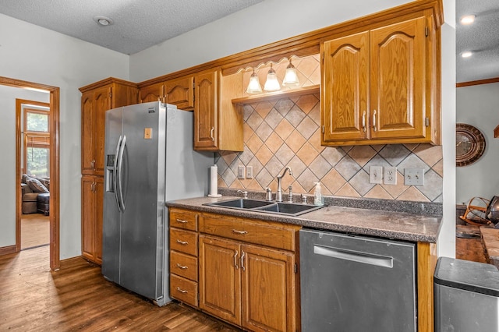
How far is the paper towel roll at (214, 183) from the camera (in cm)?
291.8
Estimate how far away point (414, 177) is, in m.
1.991
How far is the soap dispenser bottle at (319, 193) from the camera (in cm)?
232.4
